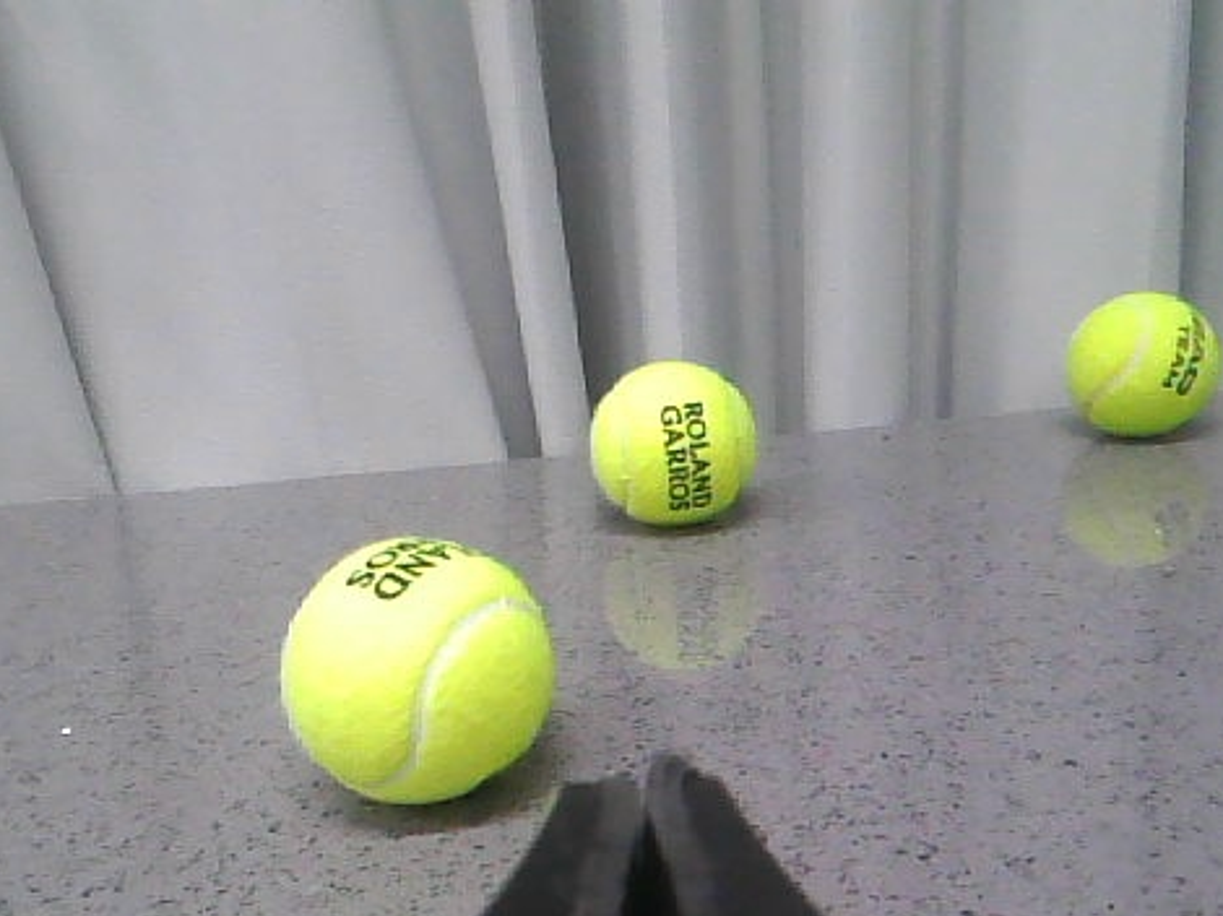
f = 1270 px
Operator: 4.6 centimetres wide hole, the tennis ball near (x=417, y=657) pass or not
(yes/no)
Robot: no
Operator: how far away is the tennis ball near (x=417, y=657) from the camera in this shot
Robot: 30.2 centimetres
